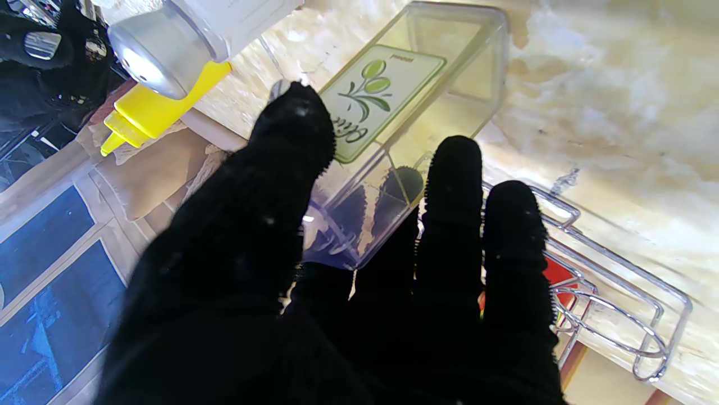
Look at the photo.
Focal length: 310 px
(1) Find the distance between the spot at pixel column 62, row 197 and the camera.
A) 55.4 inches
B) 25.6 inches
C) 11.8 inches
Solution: B
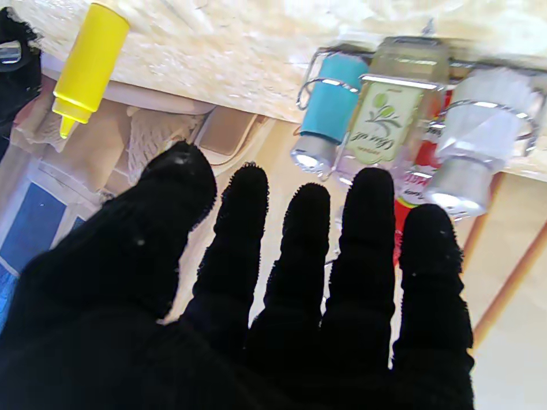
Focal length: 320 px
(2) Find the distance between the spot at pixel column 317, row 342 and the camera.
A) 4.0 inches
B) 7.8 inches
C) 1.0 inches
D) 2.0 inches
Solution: A
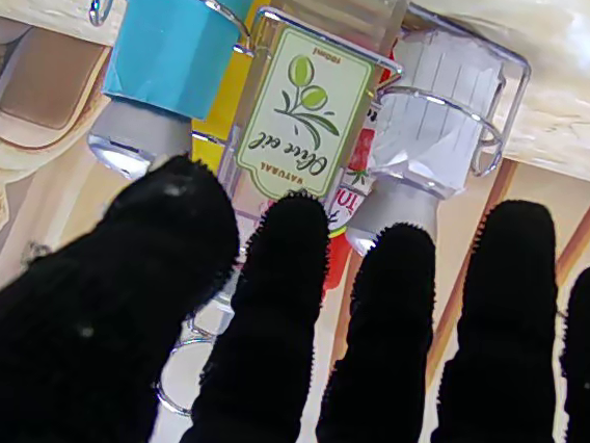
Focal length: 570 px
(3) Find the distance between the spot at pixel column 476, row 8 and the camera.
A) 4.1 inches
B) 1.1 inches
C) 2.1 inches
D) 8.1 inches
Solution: D
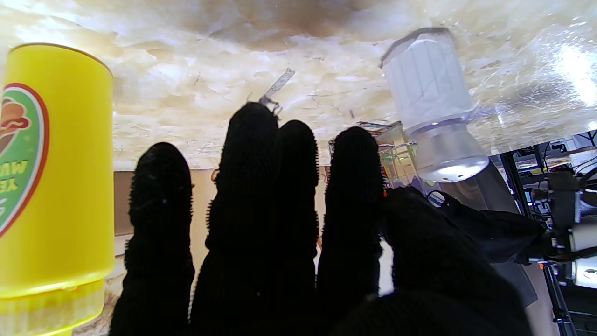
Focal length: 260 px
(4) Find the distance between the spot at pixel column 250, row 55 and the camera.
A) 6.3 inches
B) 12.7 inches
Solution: A
